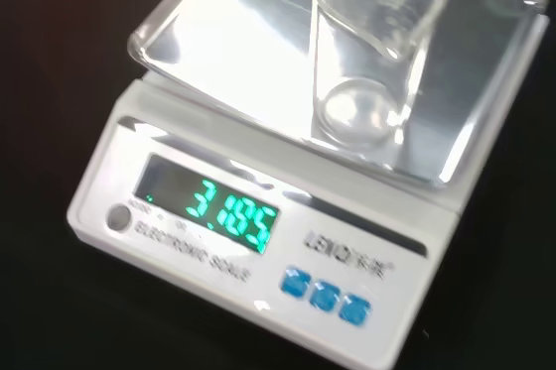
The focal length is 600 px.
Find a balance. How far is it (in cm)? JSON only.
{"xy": [259, 267], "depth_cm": 30.7}
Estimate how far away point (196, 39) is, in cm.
33.0
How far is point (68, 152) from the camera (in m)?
0.369
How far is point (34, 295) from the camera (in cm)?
32.4
